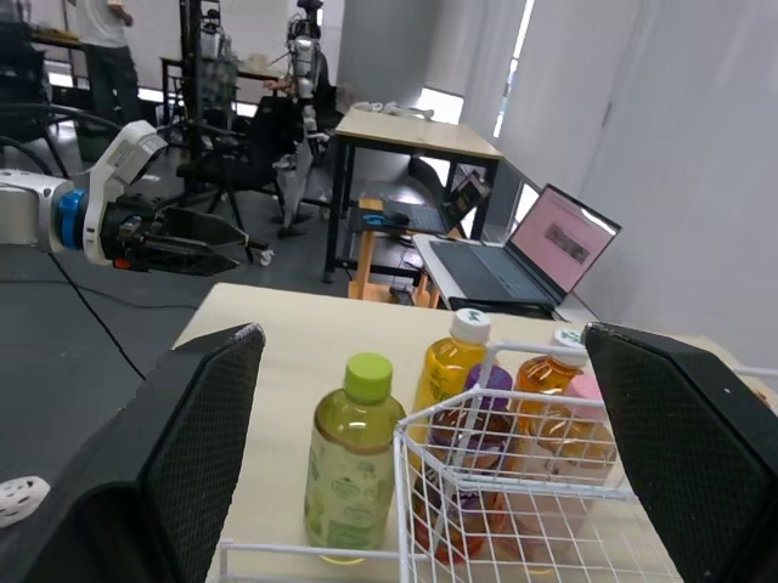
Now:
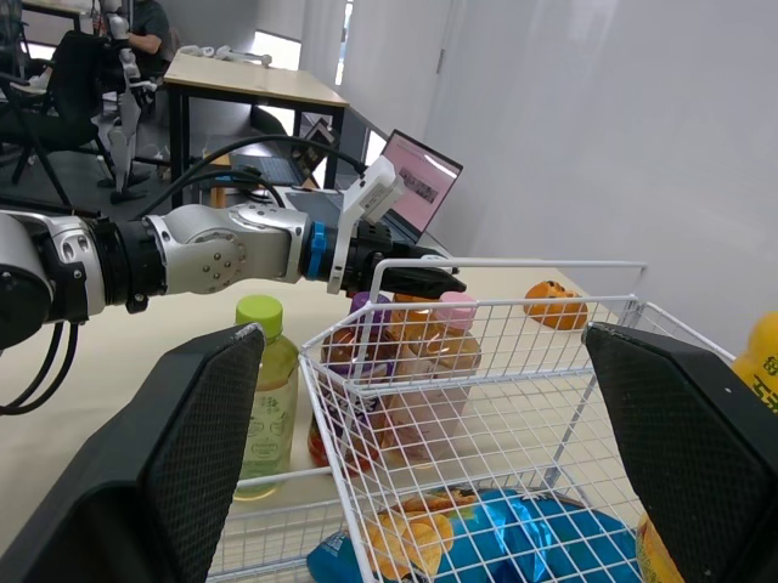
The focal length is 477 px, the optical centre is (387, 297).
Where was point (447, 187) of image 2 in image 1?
[601, 248]
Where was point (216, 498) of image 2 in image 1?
on the gripper
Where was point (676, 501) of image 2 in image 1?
on the gripper
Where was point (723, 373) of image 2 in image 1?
on the gripper
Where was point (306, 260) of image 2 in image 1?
moved
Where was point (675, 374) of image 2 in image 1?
on the gripper
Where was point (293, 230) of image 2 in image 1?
moved
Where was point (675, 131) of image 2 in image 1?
out of view
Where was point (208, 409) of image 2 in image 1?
on the gripper
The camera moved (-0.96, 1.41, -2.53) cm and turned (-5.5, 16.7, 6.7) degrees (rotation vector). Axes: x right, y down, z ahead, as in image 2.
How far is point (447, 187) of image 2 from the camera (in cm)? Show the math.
In image 1: (601, 248)
Lens distortion: small
Without the rotation = (601, 248) rotated by (5.5, -16.7, -6.7) degrees = (443, 191)
Disparity in x = 443 - 447 = -4 px, too small to triangulate
Depth: about 116.2 cm
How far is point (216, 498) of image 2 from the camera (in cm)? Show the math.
In image 1: it moves with the camera, so can't triangulate
Depth: about 7.5 cm
